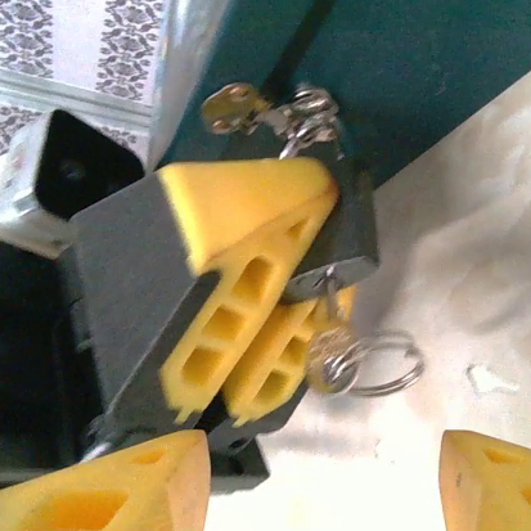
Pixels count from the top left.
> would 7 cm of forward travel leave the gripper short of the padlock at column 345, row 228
No.
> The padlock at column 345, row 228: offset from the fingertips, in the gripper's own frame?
0.5 cm right, then 2.9 cm up, then 4.1 cm forward.
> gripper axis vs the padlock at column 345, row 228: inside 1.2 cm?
No.
